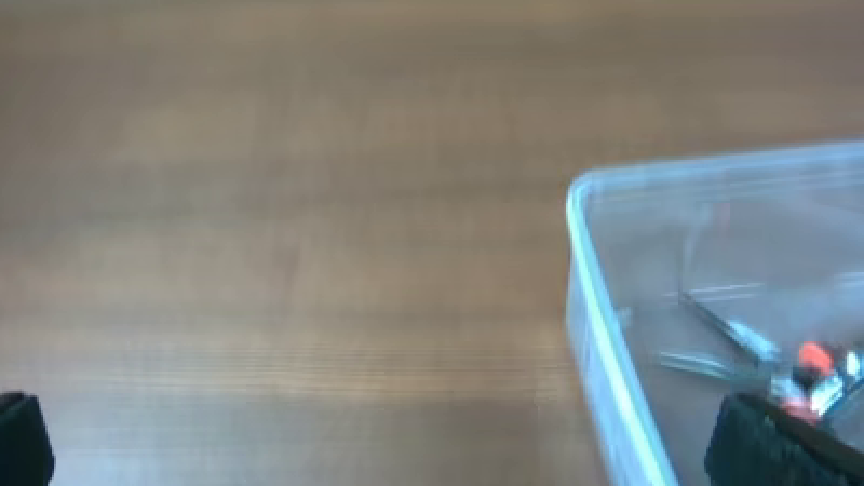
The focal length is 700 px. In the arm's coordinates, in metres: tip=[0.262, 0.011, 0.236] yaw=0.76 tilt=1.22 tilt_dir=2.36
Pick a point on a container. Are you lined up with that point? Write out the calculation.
Container: pixel (800, 234)
Spot straight below the gripper: below the picture
Gap right in the picture ≈ 0.207 m
Gap up in the picture ≈ 0.198 m
Picture right, in the arm's axes = (cos(yaw), sin(yaw)) = (cos(0.76), sin(0.76)) = (0.725, 0.689)
Picture up, in the arm's axes = (-sin(yaw), cos(yaw)) = (-0.689, 0.725)
Move = gap right × picture right + gap up × picture up = 0.207 × (0.725, 0.689) + 0.198 × (-0.689, 0.725) = (0.014, 0.286) m
Target = tip + move = (0.262, 0.011) + (0.014, 0.286) = (0.276, 0.297) m
Length of the move = √(0.014² + 0.286²) = 0.286 m
Lined up (within 0.02 m)? 0.286 ≥ 0.02, so no
